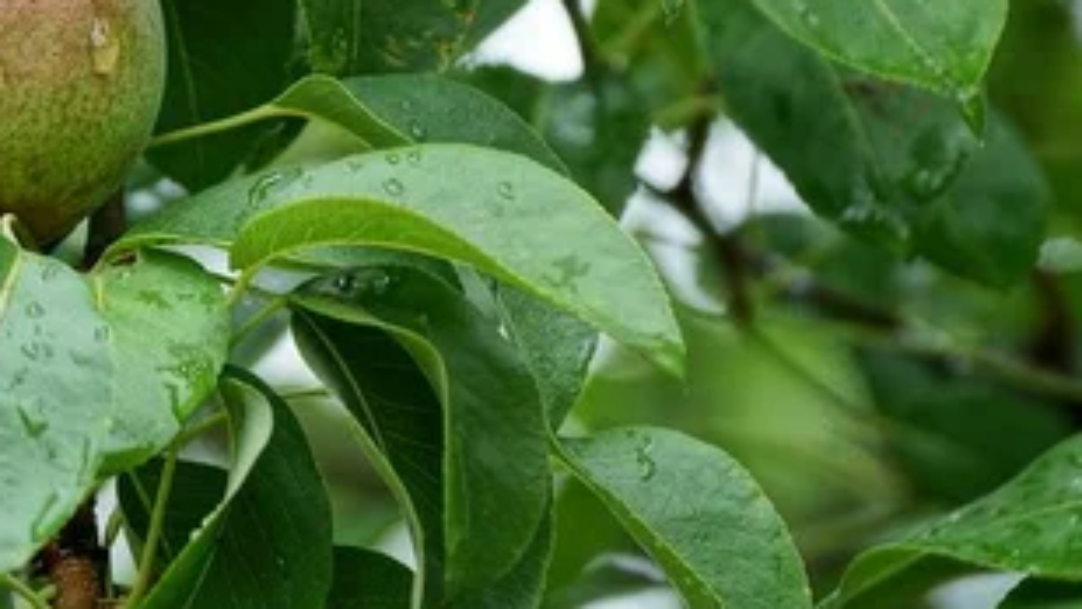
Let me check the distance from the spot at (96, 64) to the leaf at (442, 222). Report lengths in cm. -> 7.7 cm
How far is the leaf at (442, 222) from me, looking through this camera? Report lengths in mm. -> 686 mm
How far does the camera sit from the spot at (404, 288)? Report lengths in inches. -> 29.5 in
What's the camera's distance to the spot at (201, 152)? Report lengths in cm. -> 86.4 cm
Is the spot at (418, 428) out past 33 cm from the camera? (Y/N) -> Y
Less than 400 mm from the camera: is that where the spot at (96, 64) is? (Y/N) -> N
